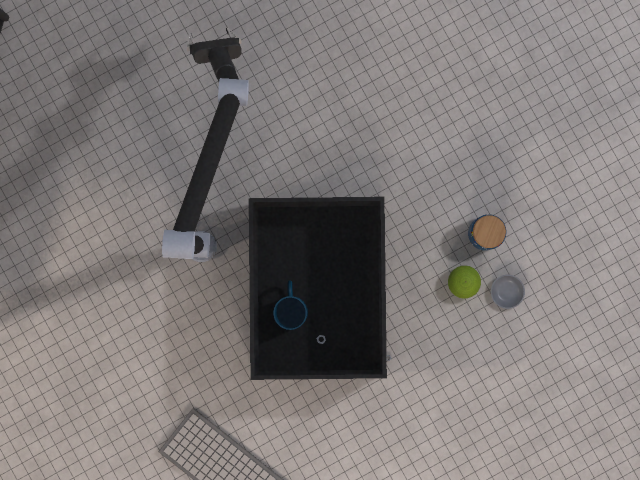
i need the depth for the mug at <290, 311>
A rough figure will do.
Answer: 3.8 meters
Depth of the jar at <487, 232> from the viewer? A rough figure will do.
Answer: 3.7 meters
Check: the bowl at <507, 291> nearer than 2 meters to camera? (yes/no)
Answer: no
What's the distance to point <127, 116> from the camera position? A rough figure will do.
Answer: 3.9 meters
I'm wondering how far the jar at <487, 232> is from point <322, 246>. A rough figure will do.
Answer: 0.4 meters
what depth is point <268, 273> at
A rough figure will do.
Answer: 3.8 meters
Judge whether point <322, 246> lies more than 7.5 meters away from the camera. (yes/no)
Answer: no
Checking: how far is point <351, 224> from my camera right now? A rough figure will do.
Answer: 3.8 meters
